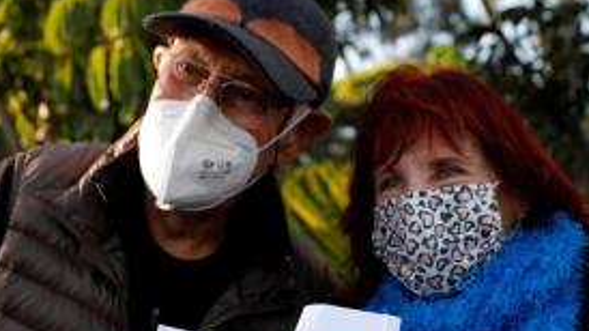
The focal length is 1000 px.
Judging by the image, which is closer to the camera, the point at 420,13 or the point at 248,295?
the point at 248,295

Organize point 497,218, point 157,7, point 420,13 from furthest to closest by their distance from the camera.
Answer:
point 420,13, point 157,7, point 497,218

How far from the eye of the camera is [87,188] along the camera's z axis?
183 cm

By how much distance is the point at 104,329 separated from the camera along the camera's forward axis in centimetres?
173

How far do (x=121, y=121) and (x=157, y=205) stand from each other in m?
4.32

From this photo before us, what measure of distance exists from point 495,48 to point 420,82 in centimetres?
672

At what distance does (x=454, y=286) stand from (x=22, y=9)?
5.67 meters

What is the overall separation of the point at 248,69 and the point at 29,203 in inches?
18.8

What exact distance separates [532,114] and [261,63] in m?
6.76

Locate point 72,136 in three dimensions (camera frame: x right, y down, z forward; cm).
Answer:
(-151, -20, 668)

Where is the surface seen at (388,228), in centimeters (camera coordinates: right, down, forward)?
(17, 11, 180)

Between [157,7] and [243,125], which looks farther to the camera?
[157,7]

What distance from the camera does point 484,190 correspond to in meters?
1.78

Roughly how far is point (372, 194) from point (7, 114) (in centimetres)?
602

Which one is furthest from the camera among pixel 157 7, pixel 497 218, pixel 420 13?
pixel 420 13

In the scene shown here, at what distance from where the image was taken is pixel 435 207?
175 centimetres

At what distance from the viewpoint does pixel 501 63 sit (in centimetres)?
837

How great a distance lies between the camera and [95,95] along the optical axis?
5.51m

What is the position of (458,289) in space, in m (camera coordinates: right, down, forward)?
(0.29, 0.22, 1.80)

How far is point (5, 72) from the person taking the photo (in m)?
7.74

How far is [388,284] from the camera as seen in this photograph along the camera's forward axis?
1895 millimetres

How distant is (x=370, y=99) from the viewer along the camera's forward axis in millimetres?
1939
